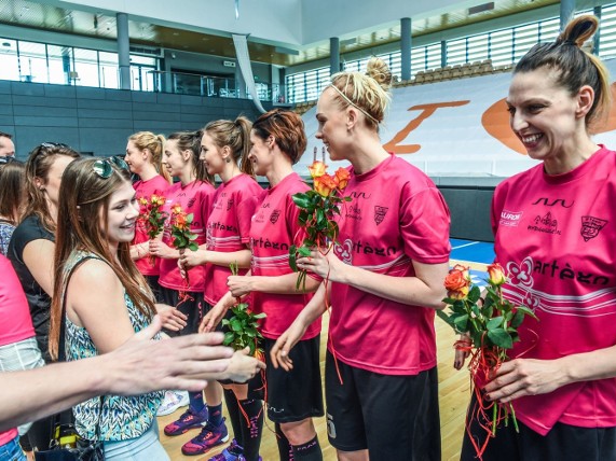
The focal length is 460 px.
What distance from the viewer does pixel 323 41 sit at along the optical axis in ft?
54.9

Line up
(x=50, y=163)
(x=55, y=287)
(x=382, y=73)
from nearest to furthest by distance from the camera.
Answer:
(x=55, y=287)
(x=382, y=73)
(x=50, y=163)

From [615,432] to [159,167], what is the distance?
3.46 m

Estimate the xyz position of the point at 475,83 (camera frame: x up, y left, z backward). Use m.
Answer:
(4.27, -4.84, -13.38)

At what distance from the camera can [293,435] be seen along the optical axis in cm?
201

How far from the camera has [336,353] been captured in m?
1.70

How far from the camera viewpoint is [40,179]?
6.90ft

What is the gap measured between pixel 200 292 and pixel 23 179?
1.16 m

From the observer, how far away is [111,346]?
127 cm

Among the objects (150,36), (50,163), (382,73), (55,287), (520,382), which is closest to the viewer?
(520,382)

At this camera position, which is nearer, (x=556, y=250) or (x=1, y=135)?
(x=556, y=250)

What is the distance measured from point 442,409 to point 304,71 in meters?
21.4

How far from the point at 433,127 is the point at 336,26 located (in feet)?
20.1

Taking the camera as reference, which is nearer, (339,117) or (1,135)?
(339,117)

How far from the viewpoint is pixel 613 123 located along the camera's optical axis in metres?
9.44

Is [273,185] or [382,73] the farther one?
[273,185]

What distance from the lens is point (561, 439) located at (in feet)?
3.94

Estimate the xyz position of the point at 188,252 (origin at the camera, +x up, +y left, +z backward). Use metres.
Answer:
(-0.12, 0.65, -2.49)

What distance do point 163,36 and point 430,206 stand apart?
59.5ft

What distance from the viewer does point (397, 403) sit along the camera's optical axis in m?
1.55

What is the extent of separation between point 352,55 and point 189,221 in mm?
19267

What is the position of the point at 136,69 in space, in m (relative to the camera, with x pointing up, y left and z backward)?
(4.98, 5.30, -14.14)

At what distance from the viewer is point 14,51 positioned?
48.9ft
